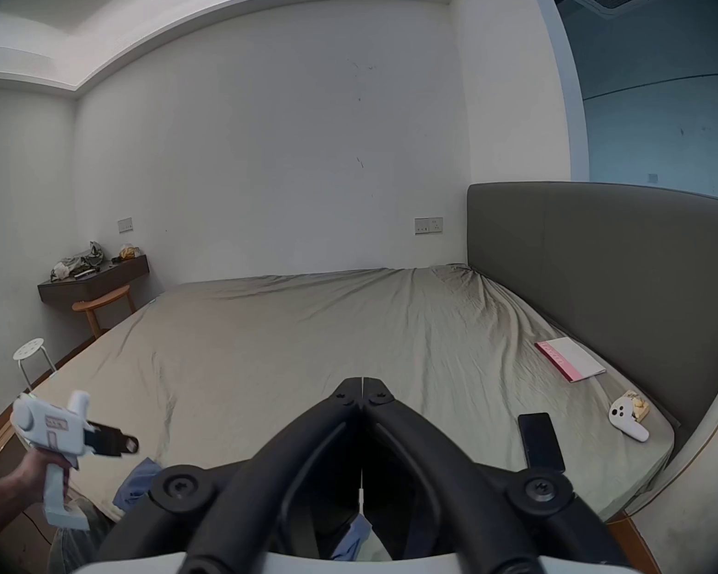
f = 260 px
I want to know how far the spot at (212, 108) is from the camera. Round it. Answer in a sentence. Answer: It's roughly 123 centimeters from the lens.
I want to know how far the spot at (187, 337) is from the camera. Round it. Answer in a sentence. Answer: It's roughly 90 centimeters from the lens.
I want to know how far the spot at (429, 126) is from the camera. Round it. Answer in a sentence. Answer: It's roughly 132 centimeters from the lens.
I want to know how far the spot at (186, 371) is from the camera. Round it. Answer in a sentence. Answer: It's roughly 70 centimeters from the lens.
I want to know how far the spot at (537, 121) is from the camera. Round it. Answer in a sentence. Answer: It's roughly 74 centimeters from the lens.
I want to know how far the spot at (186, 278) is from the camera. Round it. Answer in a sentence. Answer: It's roughly 160 centimeters from the lens.
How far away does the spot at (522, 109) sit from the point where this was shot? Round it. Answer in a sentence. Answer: I'd estimate 80 centimeters.
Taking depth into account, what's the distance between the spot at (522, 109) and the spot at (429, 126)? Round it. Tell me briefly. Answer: Close to 63 centimeters.
